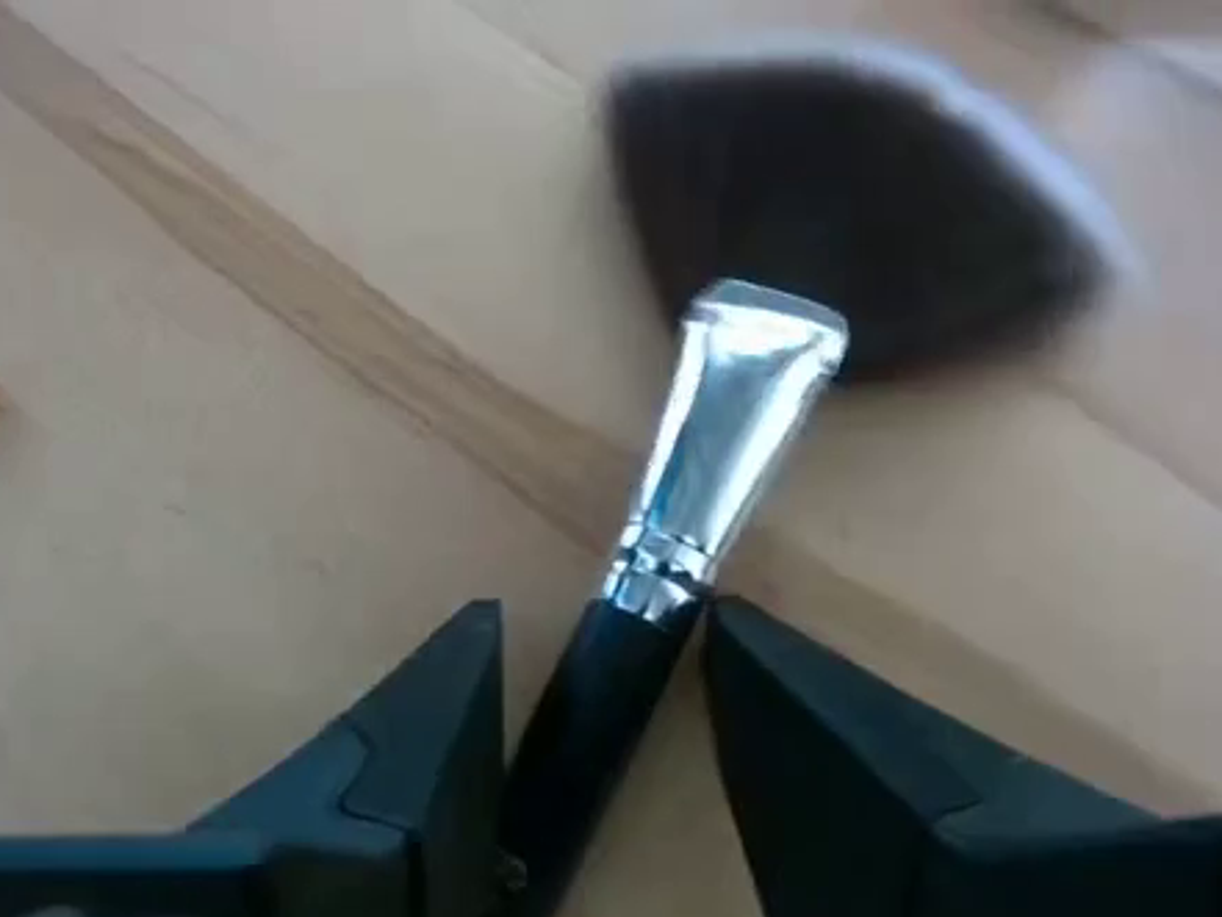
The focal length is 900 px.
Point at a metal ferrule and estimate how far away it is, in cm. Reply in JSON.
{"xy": [766, 342], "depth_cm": 9.8}
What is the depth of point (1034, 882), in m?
0.049
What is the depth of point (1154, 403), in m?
0.110
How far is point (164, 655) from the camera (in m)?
0.108
